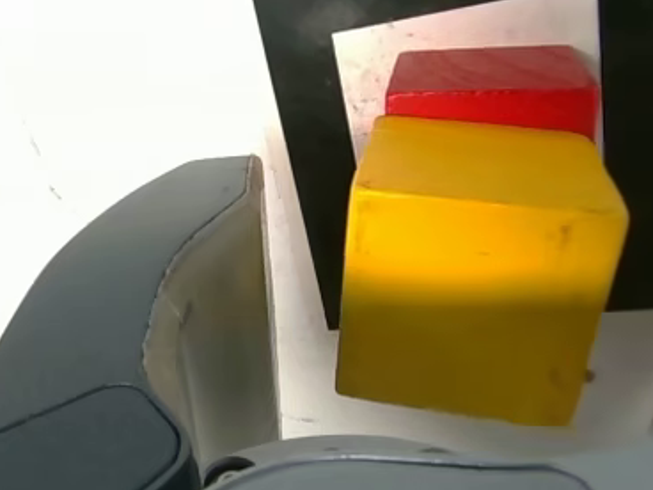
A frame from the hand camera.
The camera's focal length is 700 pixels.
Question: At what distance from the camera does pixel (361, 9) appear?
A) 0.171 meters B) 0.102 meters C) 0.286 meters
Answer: A)

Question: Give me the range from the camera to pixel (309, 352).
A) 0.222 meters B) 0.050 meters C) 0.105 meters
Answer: A)

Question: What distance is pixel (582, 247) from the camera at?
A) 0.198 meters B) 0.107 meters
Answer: B)

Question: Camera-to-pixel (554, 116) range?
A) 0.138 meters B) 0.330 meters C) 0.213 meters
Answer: A)

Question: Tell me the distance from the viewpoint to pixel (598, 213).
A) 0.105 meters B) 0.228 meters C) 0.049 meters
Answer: A)

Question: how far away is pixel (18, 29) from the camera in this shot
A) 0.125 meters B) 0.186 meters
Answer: B)

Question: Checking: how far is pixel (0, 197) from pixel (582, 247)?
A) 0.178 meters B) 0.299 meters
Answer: A)

